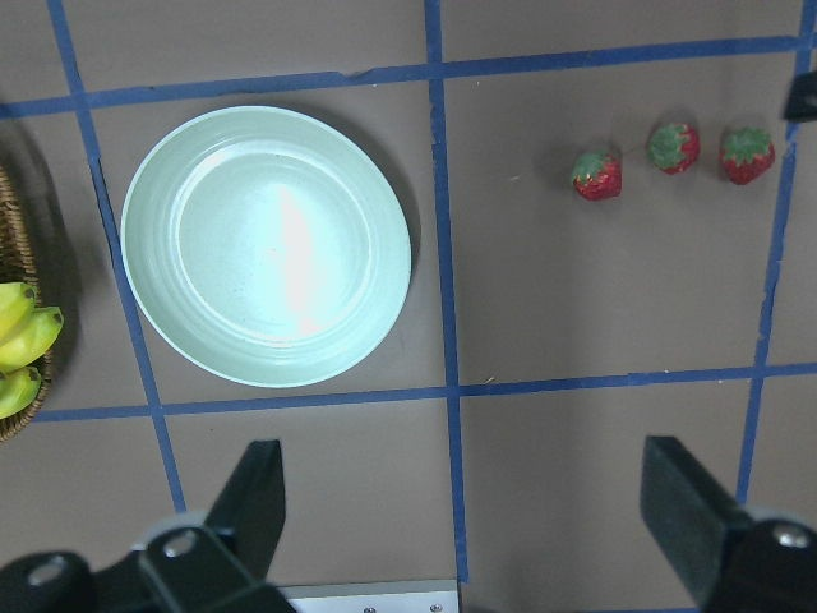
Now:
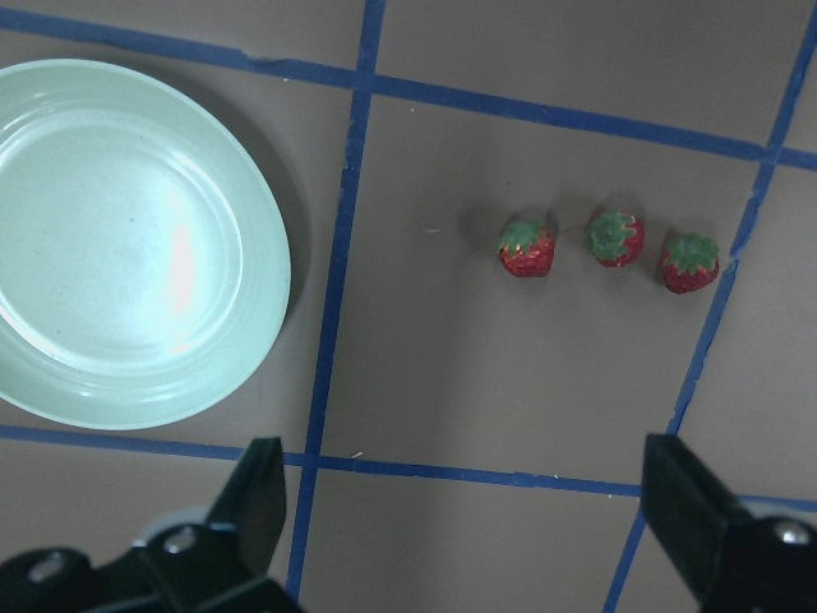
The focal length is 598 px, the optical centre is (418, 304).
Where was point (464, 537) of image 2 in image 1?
[594, 438]
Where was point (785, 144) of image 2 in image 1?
[815, 29]
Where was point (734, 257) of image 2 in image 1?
[790, 141]
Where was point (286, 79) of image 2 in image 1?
[375, 85]
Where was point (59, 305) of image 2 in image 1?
[241, 299]
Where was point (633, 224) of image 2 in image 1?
[686, 131]
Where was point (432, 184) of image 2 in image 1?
[506, 140]
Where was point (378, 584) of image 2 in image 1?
[528, 490]
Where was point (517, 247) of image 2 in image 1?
[587, 175]
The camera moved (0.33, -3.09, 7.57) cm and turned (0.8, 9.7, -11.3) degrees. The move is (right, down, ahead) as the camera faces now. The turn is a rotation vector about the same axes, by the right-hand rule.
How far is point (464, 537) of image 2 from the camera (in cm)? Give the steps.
Match in image 1: (594, 438)
Lens distortion: small
Without the rotation = (594, 438) rotated by (-0.8, -9.7, 11.3) degrees = (460, 464)
Shift in y = 464 − 537 = -73 px
Pixels from centre = 464 − 304 = 160 px
Depth = (focal length × move down − pixels from centre × move ahead) ÷ shift = (598 × (-3.09) − 160 × 7.57) ÷ (-73) = (-1847.82 − 1211.2) ÷ (-73) = -3059.02 ÷ (-73) = 41.9 cm
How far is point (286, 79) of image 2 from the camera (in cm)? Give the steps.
Match in image 1: (375, 85)
Lens distortion: small
Without the rotation = (375, 85) rotated by (-0.8, -9.7, 11.3) degrees = (316, 76)
Shift in x = 316 − 286 = 30 px
Pixels from centre = 316 − 418 = -102 px
Depth = (focal length × move right − pixels from centre × move ahead) ÷ shift = (598 × 0.33 − (-102) × 7.57) ÷ 30 = (197.34 − (-772.14)) ÷ 30 = 969.48 ÷ 30 = 32.3 cm
